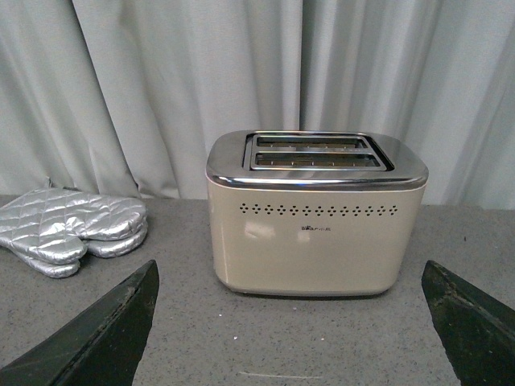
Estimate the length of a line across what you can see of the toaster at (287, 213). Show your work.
Actual size ≈ 23.5 cm
Opposite edges: (209, 213), (416, 213)
Size in the image = 416 - 209 = 207 px
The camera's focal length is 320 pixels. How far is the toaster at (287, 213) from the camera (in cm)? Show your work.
Distance = focal length * actual size / size in the image = 320 * 23.5 / 207 = 36.3 cm
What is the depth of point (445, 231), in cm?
56.4
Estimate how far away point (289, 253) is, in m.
0.38
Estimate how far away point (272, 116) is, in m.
0.58
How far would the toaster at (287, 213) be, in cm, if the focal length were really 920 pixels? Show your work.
Distance = focal length * actual size / size in the image = 920 * 23.5 / 207 = 104.4 cm
